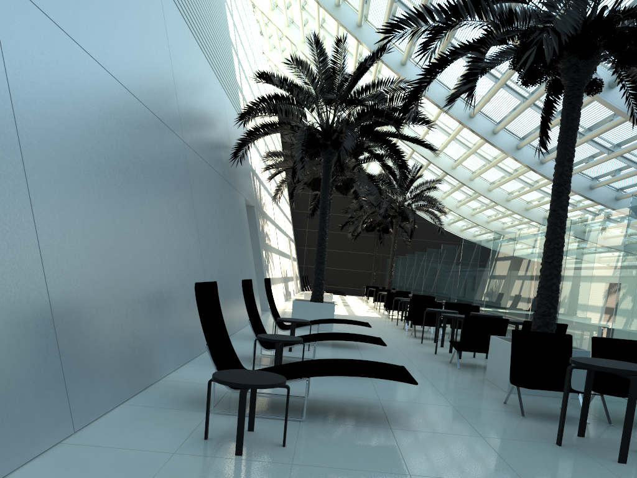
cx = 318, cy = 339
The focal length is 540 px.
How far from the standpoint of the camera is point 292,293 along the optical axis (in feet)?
92.3

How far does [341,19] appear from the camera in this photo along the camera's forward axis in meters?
18.0

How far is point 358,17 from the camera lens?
17462 mm

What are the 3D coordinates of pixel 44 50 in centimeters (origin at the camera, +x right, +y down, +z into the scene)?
(-217, -230, 430)

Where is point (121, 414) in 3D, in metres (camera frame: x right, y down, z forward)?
(-1.67, 0.63, 4.60)

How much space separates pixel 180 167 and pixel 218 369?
15.0 ft

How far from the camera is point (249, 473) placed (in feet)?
11.6

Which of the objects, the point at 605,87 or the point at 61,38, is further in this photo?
the point at 605,87

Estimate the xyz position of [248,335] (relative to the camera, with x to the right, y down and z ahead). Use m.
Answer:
(-1.37, -0.08, 10.61)

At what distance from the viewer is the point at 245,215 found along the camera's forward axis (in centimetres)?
1453

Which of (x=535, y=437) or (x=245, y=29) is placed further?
(x=245, y=29)

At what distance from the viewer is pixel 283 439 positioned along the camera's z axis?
411 centimetres

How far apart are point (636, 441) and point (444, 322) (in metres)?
6.44

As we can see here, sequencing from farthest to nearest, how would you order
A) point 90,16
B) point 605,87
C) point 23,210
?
point 605,87
point 90,16
point 23,210

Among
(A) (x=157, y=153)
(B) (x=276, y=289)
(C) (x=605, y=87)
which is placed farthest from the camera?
(B) (x=276, y=289)

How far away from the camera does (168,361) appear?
639 centimetres

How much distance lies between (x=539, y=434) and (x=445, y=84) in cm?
1627

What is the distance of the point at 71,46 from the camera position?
4.83 meters

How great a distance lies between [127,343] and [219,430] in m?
1.51

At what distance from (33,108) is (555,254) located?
20.6 ft

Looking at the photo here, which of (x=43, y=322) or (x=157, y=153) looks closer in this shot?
(x=43, y=322)

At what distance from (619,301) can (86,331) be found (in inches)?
246

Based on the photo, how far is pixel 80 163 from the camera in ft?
15.4
